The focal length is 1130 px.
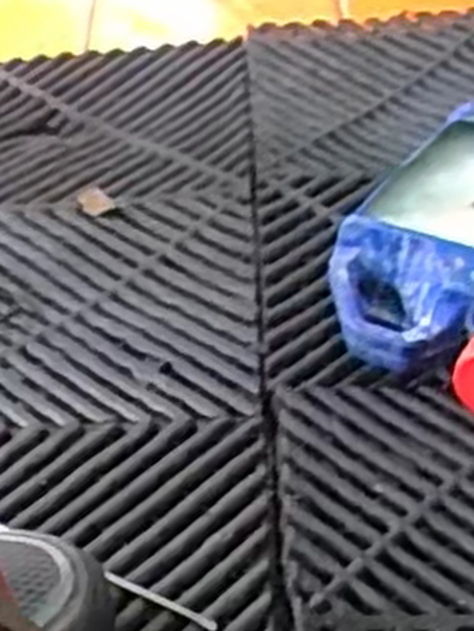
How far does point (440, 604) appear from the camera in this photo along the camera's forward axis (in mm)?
479

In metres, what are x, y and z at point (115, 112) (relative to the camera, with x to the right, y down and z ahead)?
(-0.085, -0.140, 0.807)

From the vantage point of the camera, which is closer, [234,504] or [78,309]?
[234,504]

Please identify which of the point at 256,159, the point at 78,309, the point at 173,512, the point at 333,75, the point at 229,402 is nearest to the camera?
the point at 173,512

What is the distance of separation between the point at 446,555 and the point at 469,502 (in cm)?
3.4

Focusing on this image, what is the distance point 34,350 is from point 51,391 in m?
0.04

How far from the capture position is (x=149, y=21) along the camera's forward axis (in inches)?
41.66

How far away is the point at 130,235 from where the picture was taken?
70.5 centimetres

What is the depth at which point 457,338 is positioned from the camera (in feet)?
1.81

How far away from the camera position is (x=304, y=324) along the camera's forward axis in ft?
2.01

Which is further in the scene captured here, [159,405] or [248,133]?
[248,133]

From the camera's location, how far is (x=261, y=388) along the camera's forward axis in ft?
1.91

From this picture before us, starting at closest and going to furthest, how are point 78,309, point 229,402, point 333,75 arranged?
point 229,402 → point 78,309 → point 333,75

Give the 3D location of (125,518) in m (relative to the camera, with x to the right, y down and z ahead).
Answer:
(-0.052, 0.095, 0.522)

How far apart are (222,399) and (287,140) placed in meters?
0.24

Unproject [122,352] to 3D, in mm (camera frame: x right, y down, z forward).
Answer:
(-63, 21, 623)

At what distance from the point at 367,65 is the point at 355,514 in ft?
1.33

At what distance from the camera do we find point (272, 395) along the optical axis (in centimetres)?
57.3

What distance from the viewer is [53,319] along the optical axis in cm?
65.1

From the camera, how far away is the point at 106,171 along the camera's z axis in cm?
75.2

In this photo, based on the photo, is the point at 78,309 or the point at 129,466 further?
the point at 78,309

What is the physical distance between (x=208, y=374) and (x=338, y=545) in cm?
13.7

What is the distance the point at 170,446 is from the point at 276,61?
36.0cm
